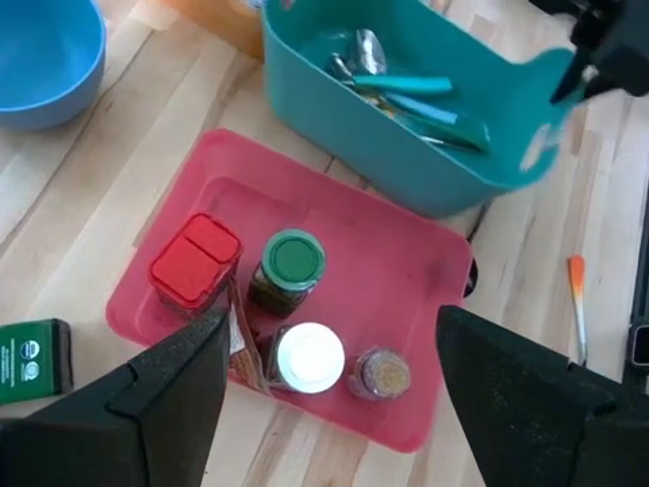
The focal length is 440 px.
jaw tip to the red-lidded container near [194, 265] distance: 8.6 in
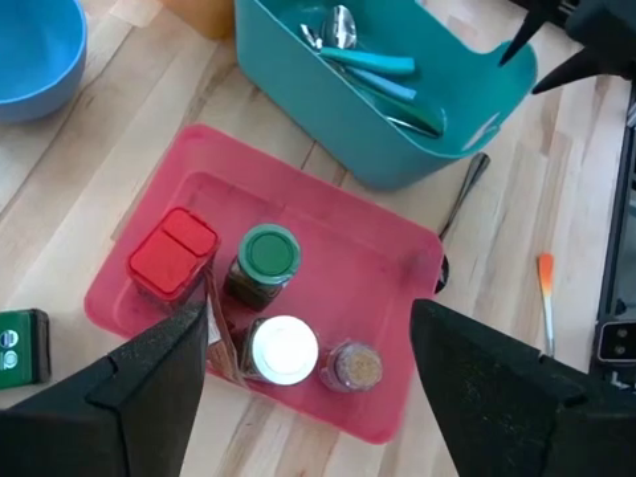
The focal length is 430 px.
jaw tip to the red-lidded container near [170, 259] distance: 8.6 in
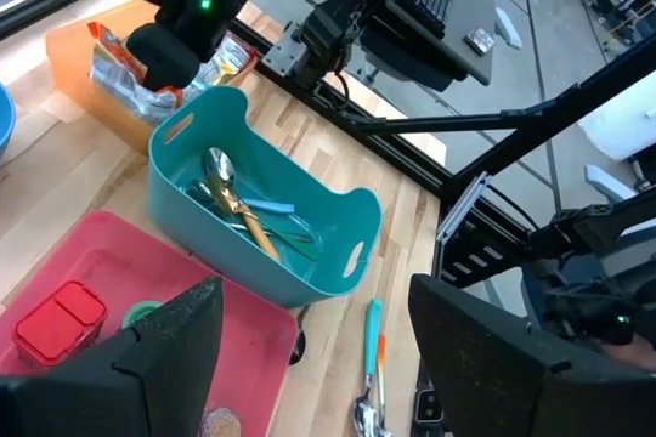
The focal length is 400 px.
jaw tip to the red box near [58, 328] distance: 11.4 in
